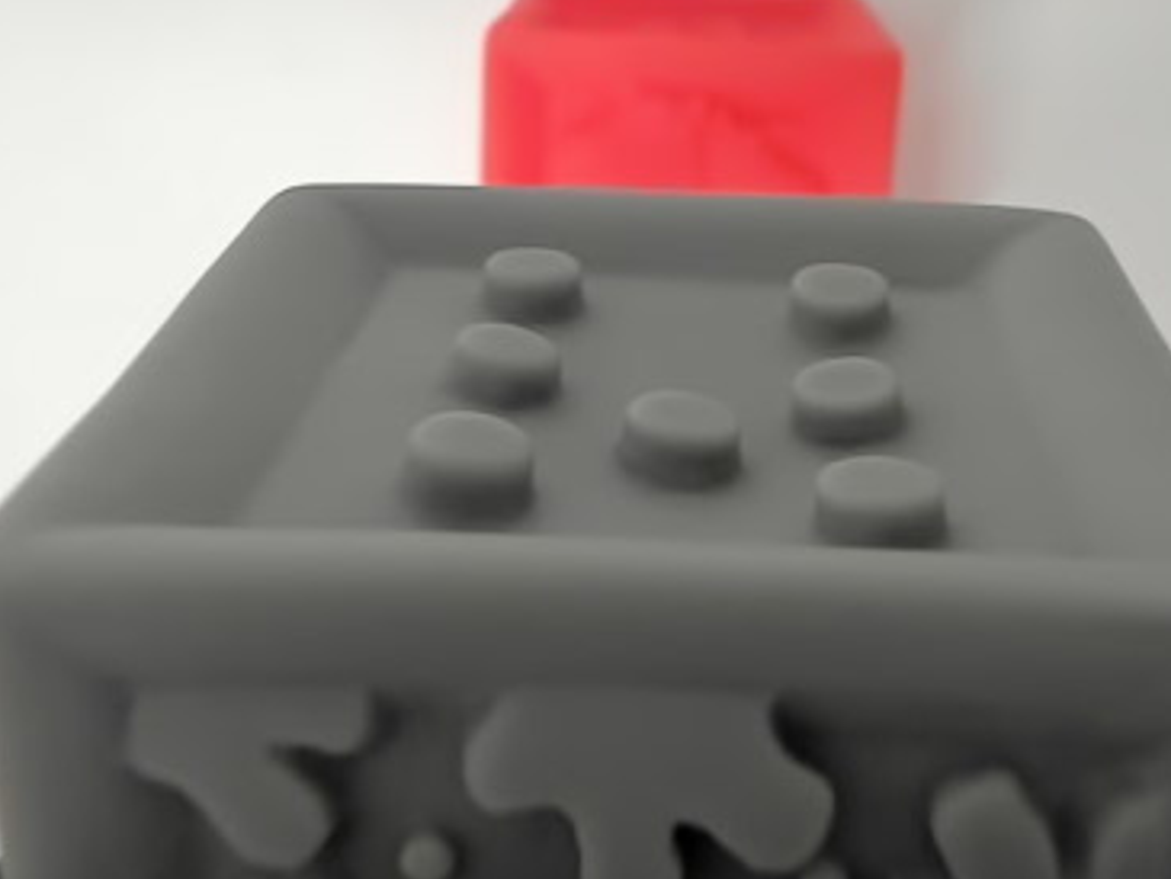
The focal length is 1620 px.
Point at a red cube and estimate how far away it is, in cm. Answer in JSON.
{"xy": [627, 85], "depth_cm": 21.0}
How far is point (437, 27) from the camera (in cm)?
25.9
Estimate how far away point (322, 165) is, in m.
0.266
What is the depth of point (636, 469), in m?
0.078
